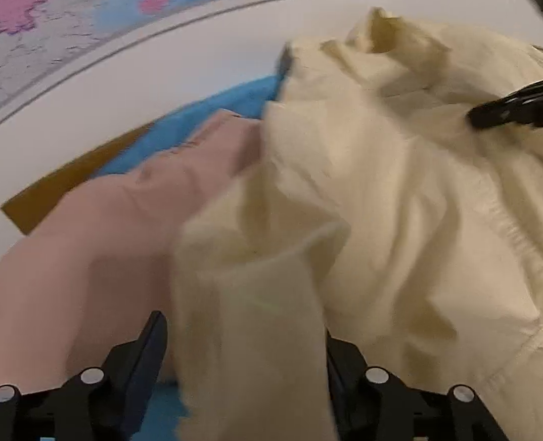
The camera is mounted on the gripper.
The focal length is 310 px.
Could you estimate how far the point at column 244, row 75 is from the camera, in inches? Roughly 14.4 in
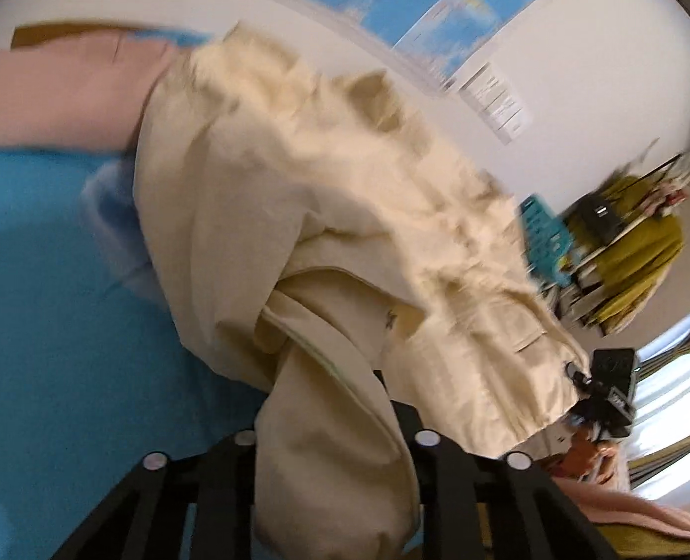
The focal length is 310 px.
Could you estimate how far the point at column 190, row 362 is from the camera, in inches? Roughly 5.2 in
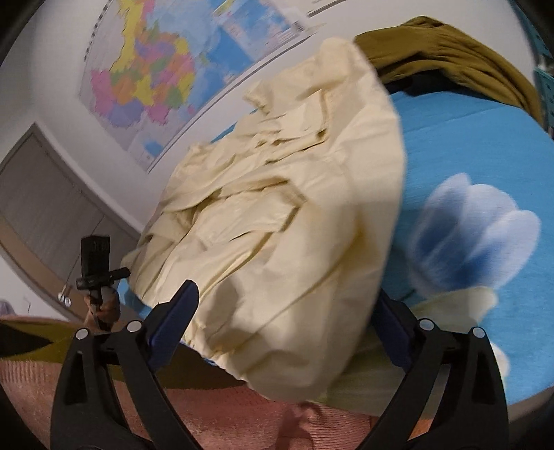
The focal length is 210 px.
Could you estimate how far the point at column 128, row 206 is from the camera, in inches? Roughly 51.1 in
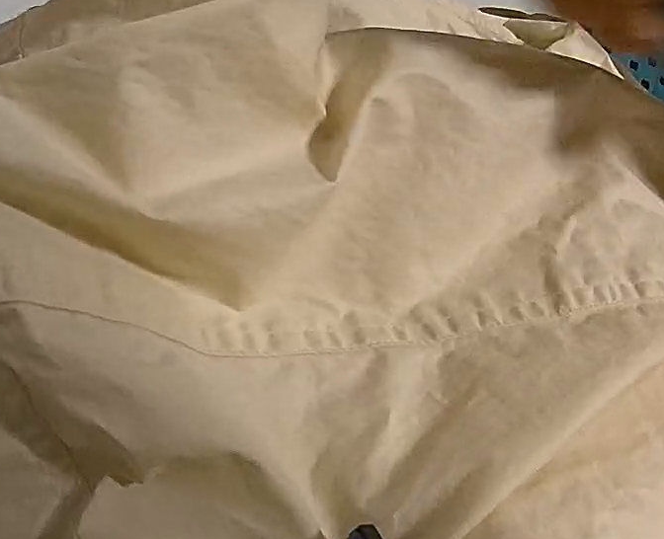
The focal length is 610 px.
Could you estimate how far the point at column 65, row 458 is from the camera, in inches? Roughly 4.5 in
